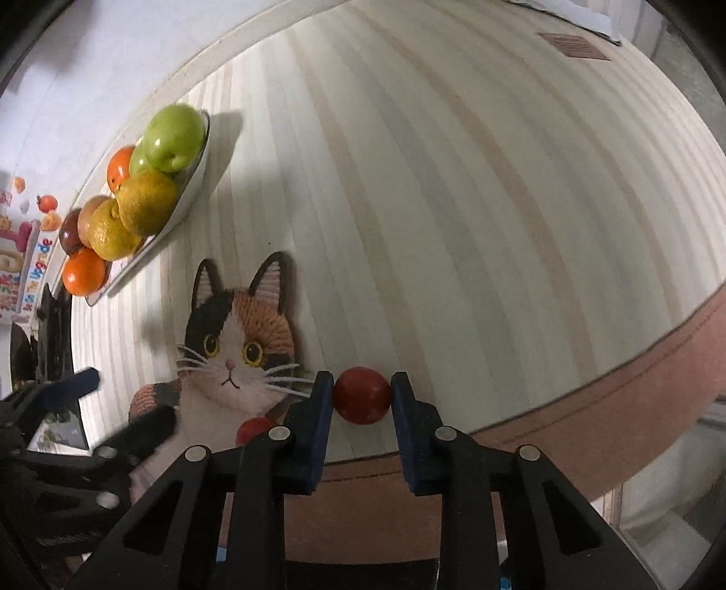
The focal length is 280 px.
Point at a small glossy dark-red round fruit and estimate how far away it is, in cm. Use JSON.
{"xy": [363, 396], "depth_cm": 11.5}
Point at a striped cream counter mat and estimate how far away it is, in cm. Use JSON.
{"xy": [453, 204], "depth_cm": 13.7}
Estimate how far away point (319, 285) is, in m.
0.154
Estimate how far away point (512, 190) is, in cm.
12.7
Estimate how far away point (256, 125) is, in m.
0.193
